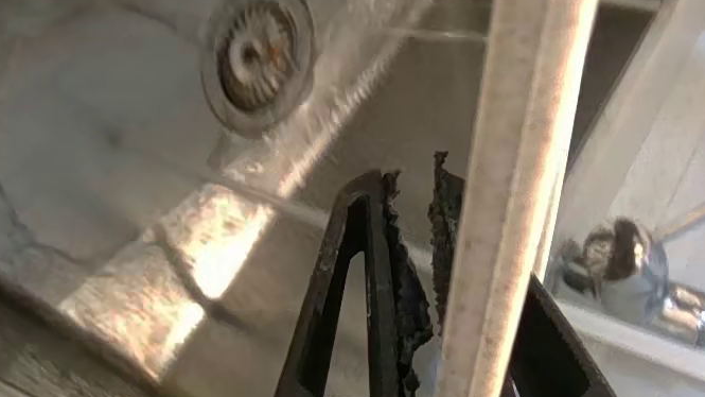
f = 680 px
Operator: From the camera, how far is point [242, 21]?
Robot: ~0.489 m
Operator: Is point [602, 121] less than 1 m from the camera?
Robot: yep
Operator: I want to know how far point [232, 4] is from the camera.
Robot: ~0.477 m
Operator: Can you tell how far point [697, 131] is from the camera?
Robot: ~0.614 m
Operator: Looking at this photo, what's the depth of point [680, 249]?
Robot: ~0.553 m
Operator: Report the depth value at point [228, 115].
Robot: ~0.505 m
